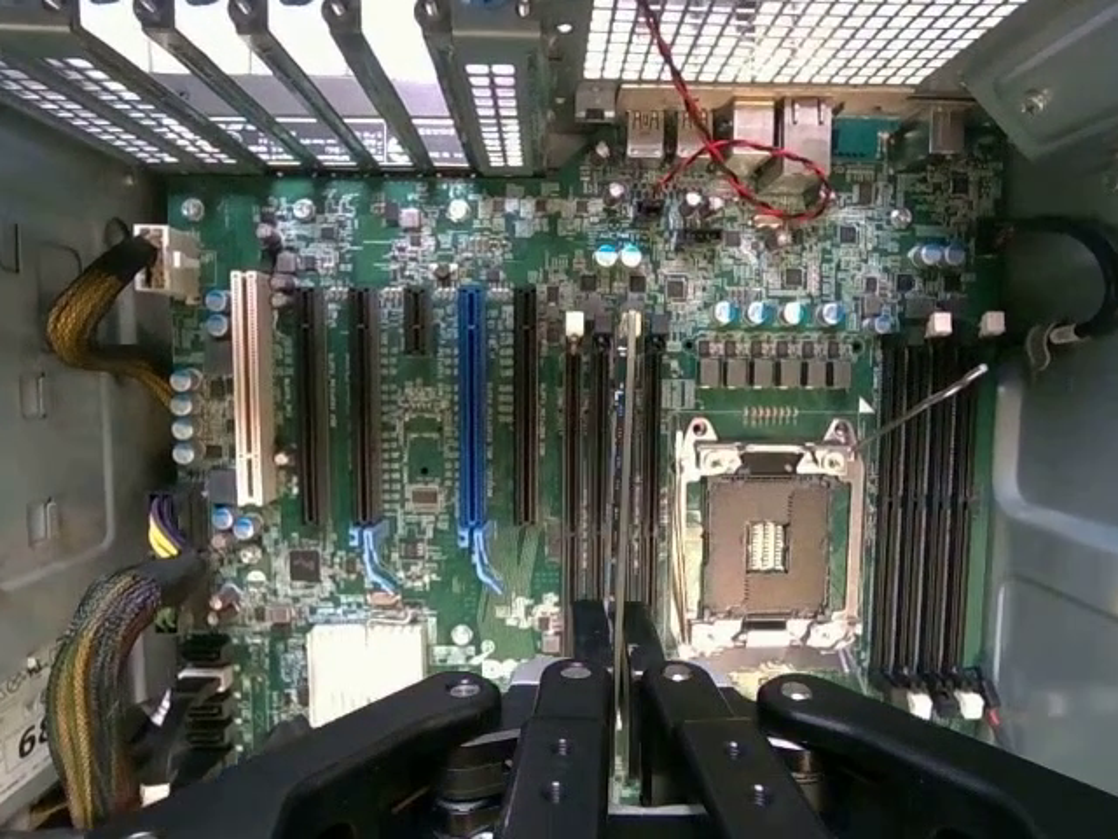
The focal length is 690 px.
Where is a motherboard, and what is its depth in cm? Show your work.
Position in the image: (476, 406)
Edges: (173, 453), (991, 413)
Size in the image = √((991 − 173)² + (453 − 413)²) = 819 px
True size ≈ 31.8 cm
Distance = focal length × true size / size in the image = 690 × 31.8 / 819 = 26.8 cm
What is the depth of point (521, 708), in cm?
10.9
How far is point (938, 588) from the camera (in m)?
0.274
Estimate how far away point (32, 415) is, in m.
0.202
